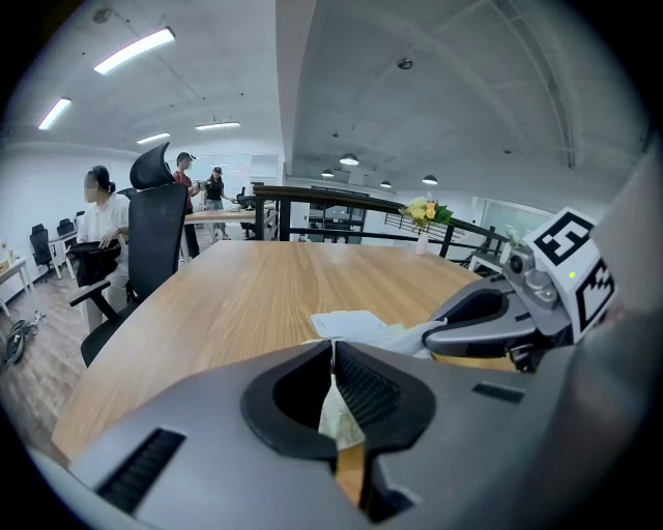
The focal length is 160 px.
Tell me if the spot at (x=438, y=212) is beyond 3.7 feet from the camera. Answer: no
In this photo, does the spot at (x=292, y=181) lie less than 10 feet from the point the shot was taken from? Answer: no
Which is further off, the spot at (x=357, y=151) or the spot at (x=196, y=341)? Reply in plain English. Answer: Farther: the spot at (x=357, y=151)
